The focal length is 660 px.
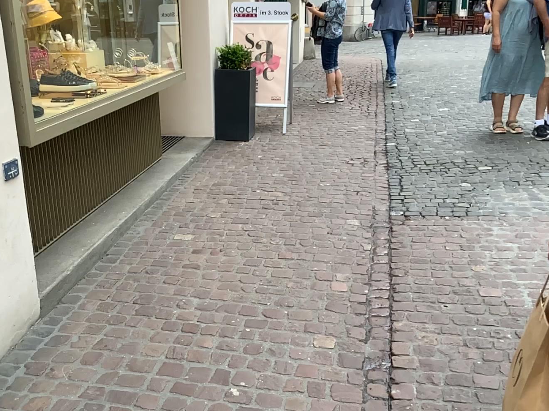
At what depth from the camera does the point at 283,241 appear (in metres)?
3.96

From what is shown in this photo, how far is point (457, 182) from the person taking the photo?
505 centimetres

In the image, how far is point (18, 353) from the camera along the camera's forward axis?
271 centimetres

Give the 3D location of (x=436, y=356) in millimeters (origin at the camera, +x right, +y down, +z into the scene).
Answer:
(661, 621, 2734)

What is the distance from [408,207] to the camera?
4560 millimetres

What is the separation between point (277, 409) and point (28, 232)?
1.31m

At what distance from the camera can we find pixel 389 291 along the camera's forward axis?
335cm

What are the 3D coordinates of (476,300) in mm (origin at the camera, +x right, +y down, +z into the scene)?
(966, 457, 3213)

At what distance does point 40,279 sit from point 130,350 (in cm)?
75

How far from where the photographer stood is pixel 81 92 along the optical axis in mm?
3888

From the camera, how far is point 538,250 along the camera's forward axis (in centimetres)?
377

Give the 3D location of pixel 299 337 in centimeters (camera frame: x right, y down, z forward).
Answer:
(11, 58, 289)

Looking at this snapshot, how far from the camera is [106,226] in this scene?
395 centimetres

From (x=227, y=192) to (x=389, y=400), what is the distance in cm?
266

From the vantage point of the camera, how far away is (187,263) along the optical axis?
3.62 m

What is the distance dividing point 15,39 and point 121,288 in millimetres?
1293
